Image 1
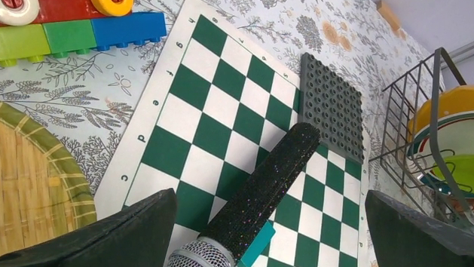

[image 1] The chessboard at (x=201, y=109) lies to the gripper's left.
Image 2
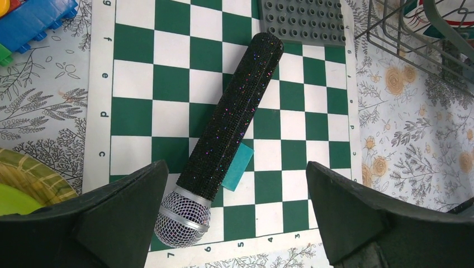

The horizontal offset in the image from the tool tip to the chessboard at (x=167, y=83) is 7 centimetres left.
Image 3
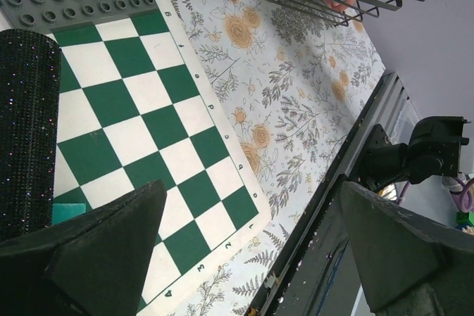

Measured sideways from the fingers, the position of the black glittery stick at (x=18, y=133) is 15 centimetres left.
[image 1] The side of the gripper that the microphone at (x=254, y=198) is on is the left.
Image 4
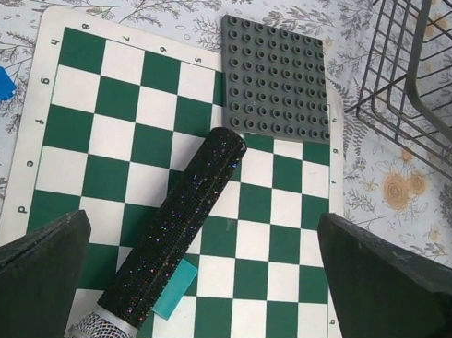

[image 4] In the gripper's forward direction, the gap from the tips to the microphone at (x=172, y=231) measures 9 centimetres.
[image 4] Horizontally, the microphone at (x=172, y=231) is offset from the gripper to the left.
